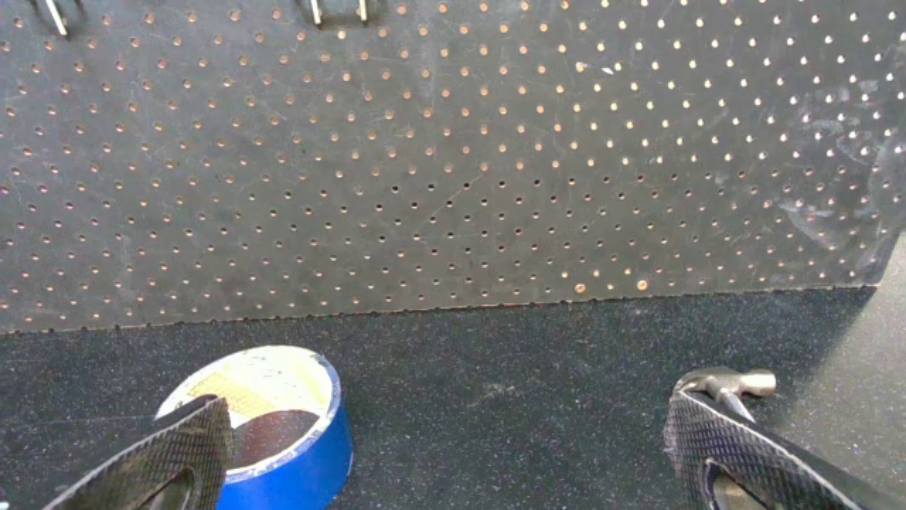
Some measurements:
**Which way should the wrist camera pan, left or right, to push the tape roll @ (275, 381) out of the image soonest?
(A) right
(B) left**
A

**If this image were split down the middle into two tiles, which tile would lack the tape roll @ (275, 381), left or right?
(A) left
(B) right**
B

